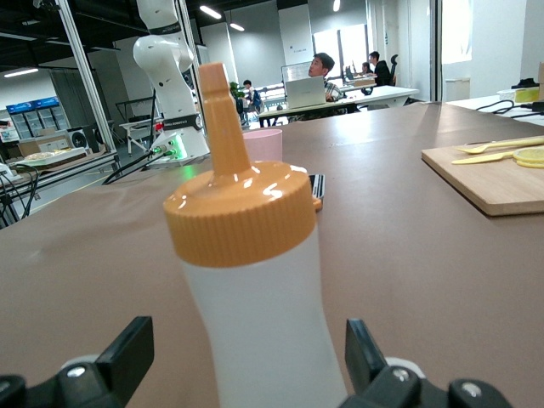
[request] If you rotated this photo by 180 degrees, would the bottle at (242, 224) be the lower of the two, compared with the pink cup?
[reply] no
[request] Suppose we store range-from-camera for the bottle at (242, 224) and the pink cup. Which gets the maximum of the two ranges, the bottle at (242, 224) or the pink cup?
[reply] the pink cup
